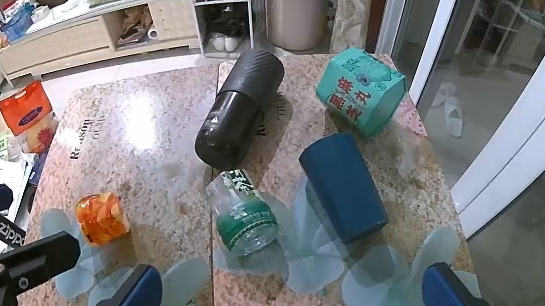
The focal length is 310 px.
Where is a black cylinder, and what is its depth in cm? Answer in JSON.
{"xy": [245, 97], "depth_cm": 39.0}
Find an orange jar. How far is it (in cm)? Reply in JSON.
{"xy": [99, 213], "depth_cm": 31.4}
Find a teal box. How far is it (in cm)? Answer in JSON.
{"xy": [357, 88], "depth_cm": 38.3}
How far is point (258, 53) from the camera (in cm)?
42.8
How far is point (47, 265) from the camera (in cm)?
9.8
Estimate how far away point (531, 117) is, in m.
0.534
